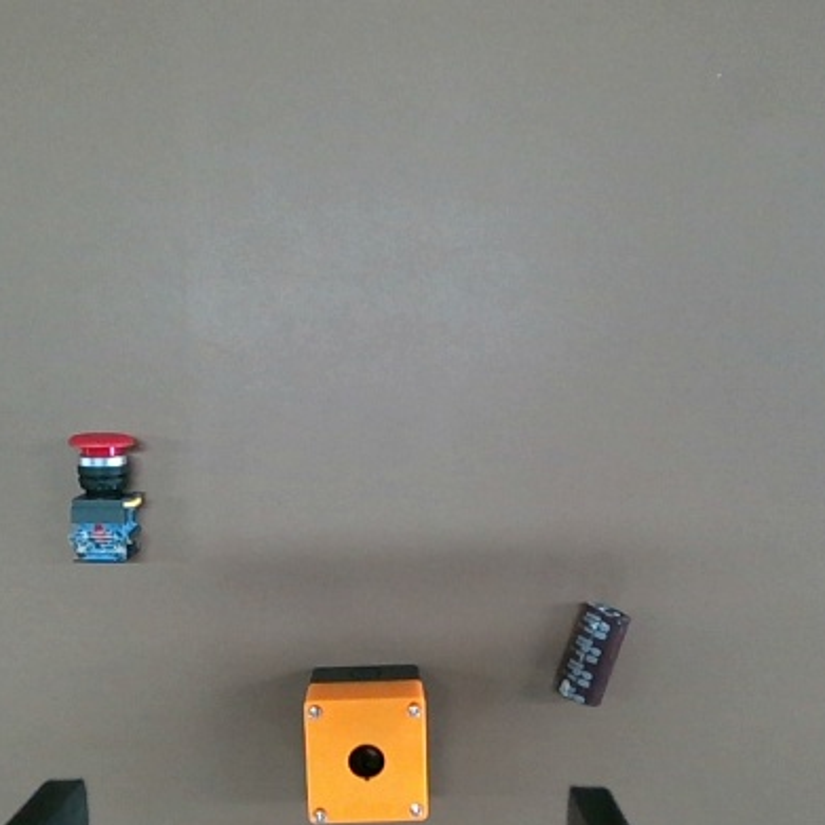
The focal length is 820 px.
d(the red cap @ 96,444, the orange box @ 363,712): 22.6 centimeters.
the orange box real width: 7.0 centimeters.
